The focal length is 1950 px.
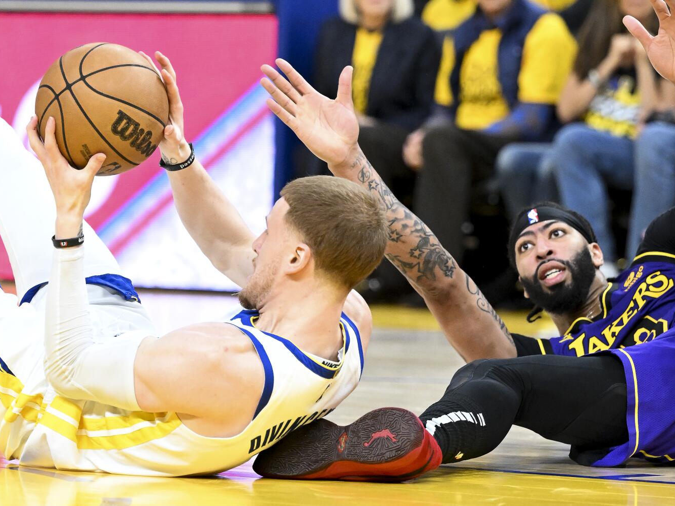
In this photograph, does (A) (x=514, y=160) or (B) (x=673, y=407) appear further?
(A) (x=514, y=160)

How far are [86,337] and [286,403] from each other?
542 millimetres

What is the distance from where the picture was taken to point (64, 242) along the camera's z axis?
4.92 m

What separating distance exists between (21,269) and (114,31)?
11.8 meters

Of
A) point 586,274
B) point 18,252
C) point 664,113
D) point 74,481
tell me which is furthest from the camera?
point 664,113

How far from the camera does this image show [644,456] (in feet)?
20.4

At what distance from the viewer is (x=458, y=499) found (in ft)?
15.7

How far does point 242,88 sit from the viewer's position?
675 inches

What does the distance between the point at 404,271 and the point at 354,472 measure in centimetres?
183

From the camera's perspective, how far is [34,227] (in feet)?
19.9

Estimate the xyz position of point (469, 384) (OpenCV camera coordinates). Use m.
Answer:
(0.39, 0.39, 5.80)

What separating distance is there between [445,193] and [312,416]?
10.9 m

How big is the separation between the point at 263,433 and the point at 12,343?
0.92 metres

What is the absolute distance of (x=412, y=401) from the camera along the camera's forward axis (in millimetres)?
7820

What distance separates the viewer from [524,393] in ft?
19.3

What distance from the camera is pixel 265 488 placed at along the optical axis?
196 inches

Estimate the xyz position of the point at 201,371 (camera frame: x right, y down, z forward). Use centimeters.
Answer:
(-33, 29, 477)

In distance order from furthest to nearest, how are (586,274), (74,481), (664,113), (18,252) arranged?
(664,113)
(586,274)
(18,252)
(74,481)

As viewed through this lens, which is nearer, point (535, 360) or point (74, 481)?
point (74, 481)

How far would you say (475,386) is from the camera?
5.76 metres

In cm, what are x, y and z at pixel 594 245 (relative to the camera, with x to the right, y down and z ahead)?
(98, -3, 747)

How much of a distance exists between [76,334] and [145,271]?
12299 millimetres

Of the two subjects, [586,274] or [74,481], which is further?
[586,274]
